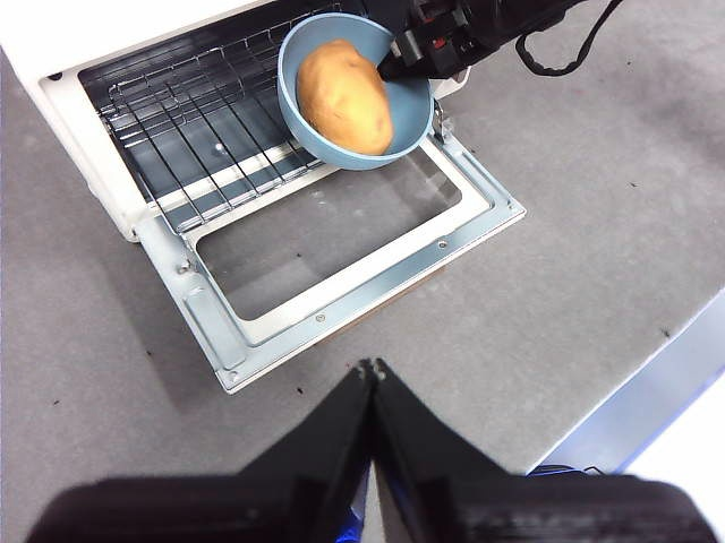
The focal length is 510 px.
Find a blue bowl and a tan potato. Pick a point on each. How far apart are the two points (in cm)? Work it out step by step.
Blue bowl: pixel (409, 95), depth ≈ 43.2 cm
Tan potato: pixel (341, 89), depth ≈ 39.7 cm
Gap across the image ≈ 5.6 cm
Depth gap = 43.2 - 39.7 = 3.5 cm
Distance = sqrt(gap across the image^2 + depth gap^2) = sqrt(5.6^2 + 3.5^2) = 6.6 cm
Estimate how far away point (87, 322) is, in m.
0.426
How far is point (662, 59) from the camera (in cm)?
62.4
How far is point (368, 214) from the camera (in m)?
0.493
